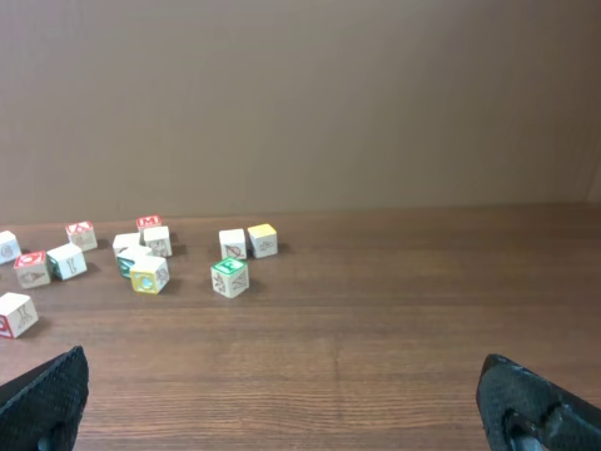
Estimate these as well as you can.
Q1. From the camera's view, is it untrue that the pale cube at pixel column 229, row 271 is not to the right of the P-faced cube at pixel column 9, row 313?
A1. yes

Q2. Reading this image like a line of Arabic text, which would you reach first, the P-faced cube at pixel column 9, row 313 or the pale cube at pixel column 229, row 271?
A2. the pale cube

